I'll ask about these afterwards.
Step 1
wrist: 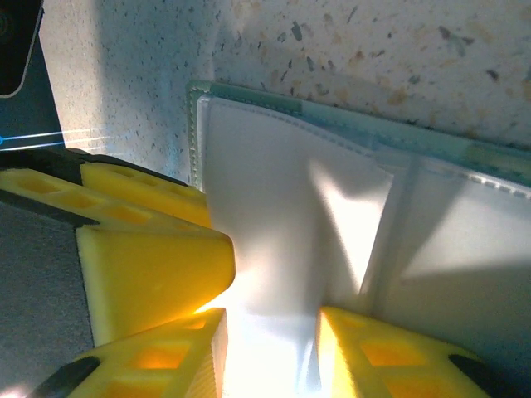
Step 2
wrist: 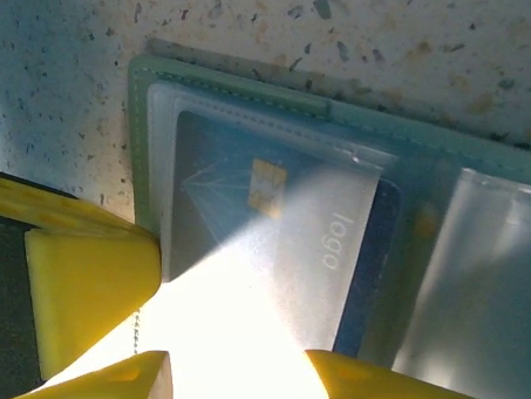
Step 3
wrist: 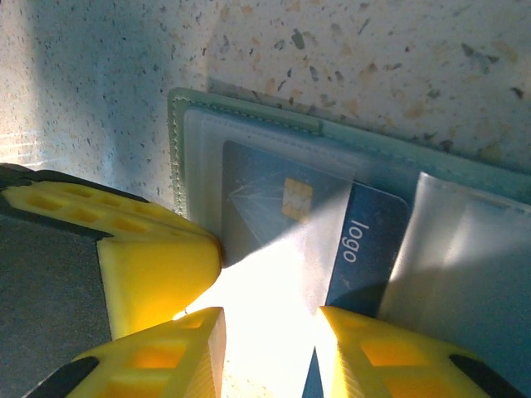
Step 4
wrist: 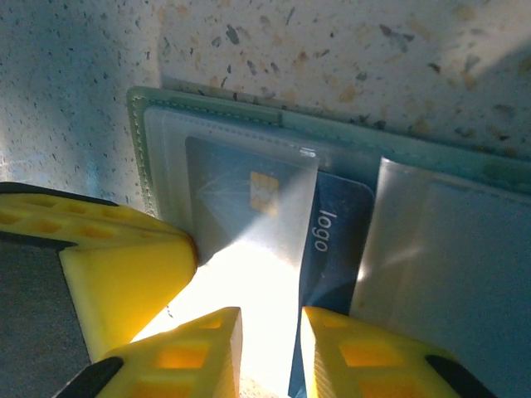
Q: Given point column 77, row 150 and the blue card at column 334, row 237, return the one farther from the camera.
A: Point column 77, row 150
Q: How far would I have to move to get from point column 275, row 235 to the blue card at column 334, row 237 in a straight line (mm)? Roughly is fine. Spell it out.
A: Eighteen millimetres
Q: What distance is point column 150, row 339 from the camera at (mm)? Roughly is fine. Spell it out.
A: Seventy millimetres
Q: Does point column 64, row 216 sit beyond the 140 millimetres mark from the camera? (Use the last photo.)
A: Nope
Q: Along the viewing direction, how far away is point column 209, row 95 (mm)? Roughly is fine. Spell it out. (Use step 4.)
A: Ninety-three millimetres
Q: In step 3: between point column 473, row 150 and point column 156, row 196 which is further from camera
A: Point column 156, row 196
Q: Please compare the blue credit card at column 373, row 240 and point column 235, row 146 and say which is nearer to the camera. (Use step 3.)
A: The blue credit card at column 373, row 240
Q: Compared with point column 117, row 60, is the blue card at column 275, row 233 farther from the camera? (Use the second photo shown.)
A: Nope
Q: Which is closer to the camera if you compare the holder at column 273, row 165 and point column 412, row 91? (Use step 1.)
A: Point column 412, row 91
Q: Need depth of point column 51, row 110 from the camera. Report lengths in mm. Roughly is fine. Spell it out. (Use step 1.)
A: Five hundred thirty-seven millimetres
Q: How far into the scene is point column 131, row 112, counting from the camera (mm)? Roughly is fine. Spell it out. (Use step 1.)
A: Two hundred nine millimetres
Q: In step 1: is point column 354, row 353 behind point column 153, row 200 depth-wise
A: Nope
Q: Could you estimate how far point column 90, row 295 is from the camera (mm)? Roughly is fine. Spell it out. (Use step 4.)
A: Eighty-one millimetres
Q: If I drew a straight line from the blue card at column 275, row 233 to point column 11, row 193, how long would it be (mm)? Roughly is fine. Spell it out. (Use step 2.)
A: Seventy-four millimetres
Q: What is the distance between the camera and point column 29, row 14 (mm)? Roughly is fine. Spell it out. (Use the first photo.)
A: One hundred six millimetres
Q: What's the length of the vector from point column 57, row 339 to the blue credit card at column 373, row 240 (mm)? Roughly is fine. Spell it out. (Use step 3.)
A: Eighty-four millimetres
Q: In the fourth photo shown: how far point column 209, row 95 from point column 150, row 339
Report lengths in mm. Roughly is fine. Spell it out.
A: Sixty-six millimetres
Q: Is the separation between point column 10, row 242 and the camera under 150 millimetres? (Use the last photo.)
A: Yep
